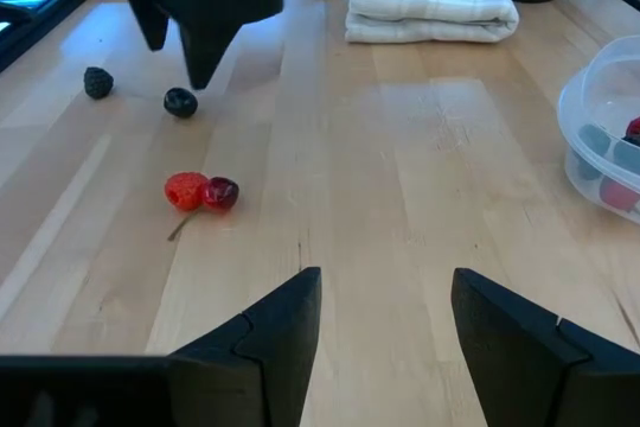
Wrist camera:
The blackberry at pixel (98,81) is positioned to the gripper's left.
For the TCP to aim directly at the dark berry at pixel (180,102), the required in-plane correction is 15.1cm left and 3.8cm up.
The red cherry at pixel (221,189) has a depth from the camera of 23.6cm.
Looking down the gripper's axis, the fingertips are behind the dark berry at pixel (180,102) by 22.4cm.
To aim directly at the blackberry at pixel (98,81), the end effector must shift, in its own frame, up.
